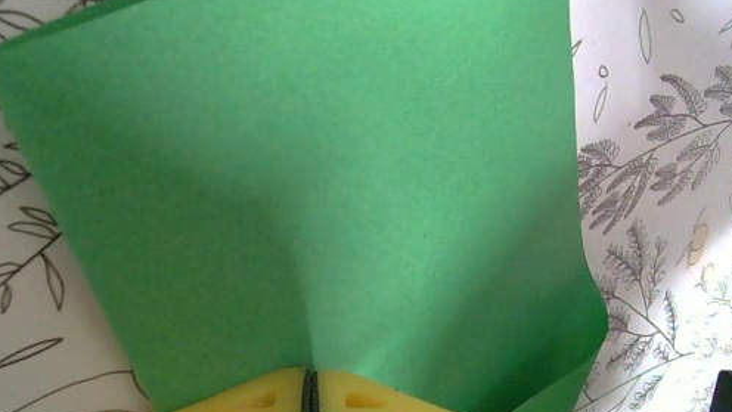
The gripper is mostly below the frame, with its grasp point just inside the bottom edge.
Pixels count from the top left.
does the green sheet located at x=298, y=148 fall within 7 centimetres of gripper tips Yes
